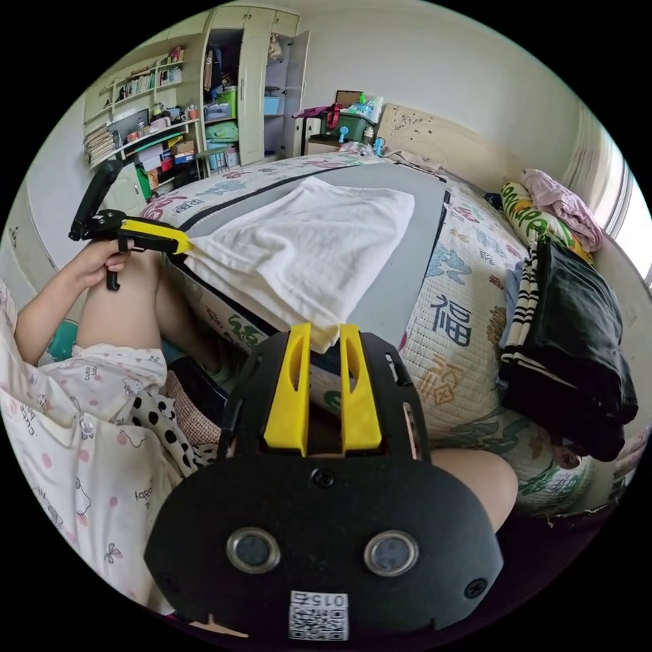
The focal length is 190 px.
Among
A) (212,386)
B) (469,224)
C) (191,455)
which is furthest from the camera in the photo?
(469,224)

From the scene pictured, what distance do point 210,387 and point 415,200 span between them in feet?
5.21

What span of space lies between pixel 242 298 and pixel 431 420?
619mm

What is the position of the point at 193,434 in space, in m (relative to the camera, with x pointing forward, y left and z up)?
(0.593, 0.527, -0.407)

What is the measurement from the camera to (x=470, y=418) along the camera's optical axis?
42.9 centimetres

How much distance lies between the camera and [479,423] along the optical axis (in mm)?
424

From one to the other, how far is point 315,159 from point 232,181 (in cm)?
113.9

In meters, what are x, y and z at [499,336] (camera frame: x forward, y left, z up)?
(0.530, -0.628, -0.018)

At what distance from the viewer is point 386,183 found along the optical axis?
1.18 m

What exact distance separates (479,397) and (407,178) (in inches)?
79.87

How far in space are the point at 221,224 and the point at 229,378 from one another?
1082 millimetres

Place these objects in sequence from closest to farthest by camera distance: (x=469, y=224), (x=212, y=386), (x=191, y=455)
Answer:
(x=191, y=455) → (x=212, y=386) → (x=469, y=224)

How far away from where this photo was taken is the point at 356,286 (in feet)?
1.43

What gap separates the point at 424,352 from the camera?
0.49 m

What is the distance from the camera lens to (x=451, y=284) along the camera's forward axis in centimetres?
63.1

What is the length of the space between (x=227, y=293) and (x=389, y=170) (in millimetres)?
2193

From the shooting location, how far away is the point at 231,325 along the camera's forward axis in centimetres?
75.7

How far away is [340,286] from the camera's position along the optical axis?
0.43 m

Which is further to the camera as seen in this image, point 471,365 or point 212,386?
point 212,386

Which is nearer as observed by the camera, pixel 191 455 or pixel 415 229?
pixel 191 455

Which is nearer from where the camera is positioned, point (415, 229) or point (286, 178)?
point (415, 229)

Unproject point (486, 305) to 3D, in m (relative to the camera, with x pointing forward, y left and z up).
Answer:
(0.601, -0.632, 0.101)

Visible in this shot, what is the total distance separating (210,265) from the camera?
0.51 meters
